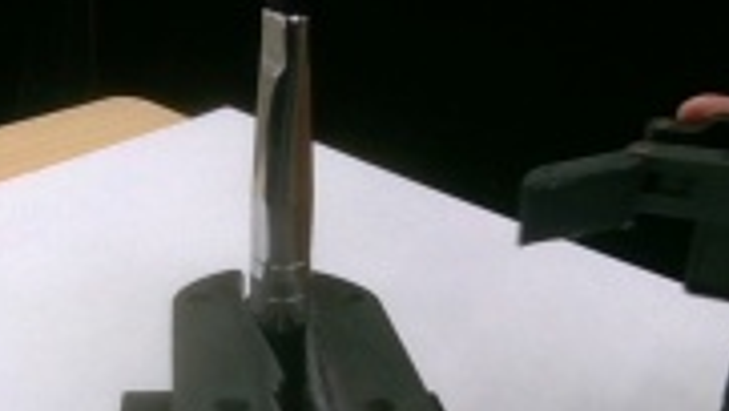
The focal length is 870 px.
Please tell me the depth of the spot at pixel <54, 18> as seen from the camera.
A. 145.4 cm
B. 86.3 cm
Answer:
A.
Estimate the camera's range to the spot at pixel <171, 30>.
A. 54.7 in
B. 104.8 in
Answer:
A.
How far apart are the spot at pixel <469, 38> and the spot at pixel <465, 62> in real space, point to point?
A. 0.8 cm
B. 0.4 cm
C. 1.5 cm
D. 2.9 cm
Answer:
D.
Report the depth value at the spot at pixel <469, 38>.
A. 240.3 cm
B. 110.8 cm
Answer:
B.
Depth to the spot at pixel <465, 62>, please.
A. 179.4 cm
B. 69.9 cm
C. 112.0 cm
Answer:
C.
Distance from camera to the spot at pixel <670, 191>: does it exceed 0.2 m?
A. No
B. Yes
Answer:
B.
